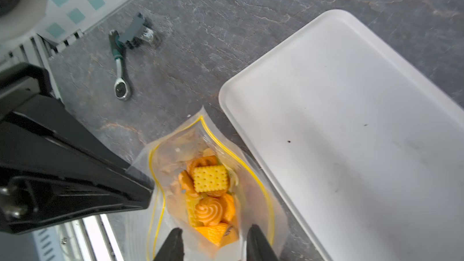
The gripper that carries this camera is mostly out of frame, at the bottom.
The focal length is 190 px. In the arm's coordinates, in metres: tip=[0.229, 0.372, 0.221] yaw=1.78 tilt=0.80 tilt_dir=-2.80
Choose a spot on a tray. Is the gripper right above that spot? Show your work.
Tray: pixel (360, 145)
Where the gripper would land: (232, 217)
Error right in the picture ≈ 0.193 m
Error up in the picture ≈ 0.095 m
Picture right, in the arm's axes = (cos(yaw), sin(yaw)) = (cos(1.78), sin(1.78)) = (-0.208, 0.978)
Picture up, in the arm's axes = (-sin(yaw), cos(yaw)) = (-0.978, -0.208)
Move = error right × picture right + error up × picture up = 0.193 × (-0.208, 0.978) + 0.095 × (-0.978, -0.208) = (-0.133, 0.169) m
Target = tip + move = (0.229, 0.372) + (-0.133, 0.169) = (0.096, 0.541) m
Length of the move = √((-0.133)² + 0.169²) = 0.215 m
Lined up (within 0.02 m)? 0.215 ≥ 0.02, so no
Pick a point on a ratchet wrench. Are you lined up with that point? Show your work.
Ratchet wrench: pixel (120, 68)
Where the gripper would land: (232, 217)
Error right in the picture ≈ -0.212 m
Error up in the picture ≈ 0.252 m
Picture right, in the arm's axes = (cos(yaw), sin(yaw)) = (cos(1.78), sin(1.78)) = (-0.208, 0.978)
Picture up, in the arm's axes = (-sin(yaw), cos(yaw)) = (-0.978, -0.208)
Move = error right × picture right + error up × picture up = -0.212 × (-0.208, 0.978) + 0.252 × (-0.978, -0.208) = (-0.202, -0.260) m
Target = tip + move = (0.229, 0.372) + (-0.202, -0.260) = (0.027, 0.112) m
Length of the move = √((-0.202)² + (-0.260)²) = 0.329 m
Lined up (within 0.02 m)? 0.329 ≥ 0.02, so no
